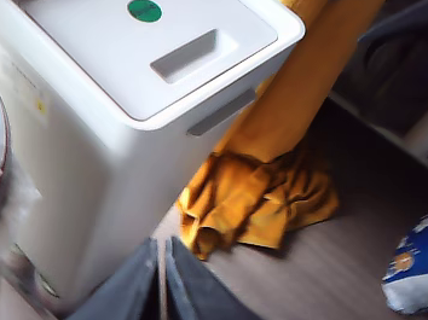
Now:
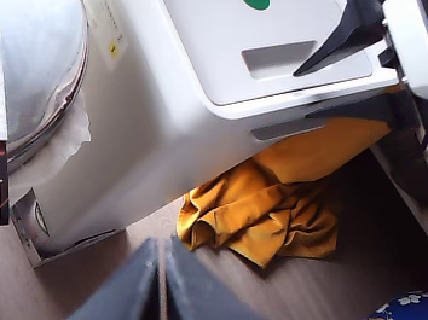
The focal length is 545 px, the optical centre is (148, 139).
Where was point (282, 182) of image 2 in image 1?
[265, 162]
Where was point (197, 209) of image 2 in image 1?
[195, 218]
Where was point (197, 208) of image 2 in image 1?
[194, 217]
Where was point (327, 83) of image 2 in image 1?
[239, 62]
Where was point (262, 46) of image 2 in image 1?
[169, 52]
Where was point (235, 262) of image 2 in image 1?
[249, 253]
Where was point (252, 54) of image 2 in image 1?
[161, 63]
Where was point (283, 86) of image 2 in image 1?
[199, 80]
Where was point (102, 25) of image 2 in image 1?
[22, 89]
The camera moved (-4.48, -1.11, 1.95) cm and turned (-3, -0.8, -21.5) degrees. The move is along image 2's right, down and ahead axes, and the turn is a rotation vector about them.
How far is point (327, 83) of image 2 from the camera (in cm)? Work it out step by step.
In image 1: (239, 62)
Lens distortion: small
Corrected for the turn = (239, 62) rotated by (3, 0.8, 21.5) degrees = (275, 74)
Parallax in x = 275 - 327 = -52 px
Pixels from centre = 275 - 148 = 127 px
Depth = (focal length * move right - pixels from centre * move ahead) / parallax = (545 * (-4.48) - 127 * 1.95) / (-52) = (-2441.6 - 247.65) / (-52) = -2689.25 / (-52) = 51.7 cm
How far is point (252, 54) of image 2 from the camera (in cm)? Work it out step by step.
In image 1: (161, 63)
Lens distortion: small
Corrected for the turn = (161, 63) rotated by (3, 0.8, 21.5) degrees = (201, 46)
Parallax in x = 201 - 252 = -51 px
Pixels from centre = 201 - 148 = 53 px
Depth = (focal length * move right - pixels from centre * move ahead) / parallax = (545 * (-4.48) - 53 * 1.95) / (-51) = (-2441.6 - 103.35) / (-51) = -2544.95 / (-51) = 49.9 cm
